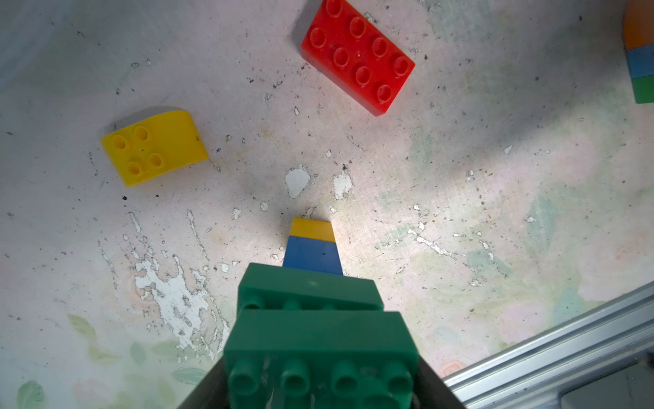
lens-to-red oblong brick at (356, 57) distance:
13.7 cm
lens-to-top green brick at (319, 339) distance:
6.6 cm
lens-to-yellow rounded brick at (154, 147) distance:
14.9 cm
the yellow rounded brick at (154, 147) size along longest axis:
5.8 cm
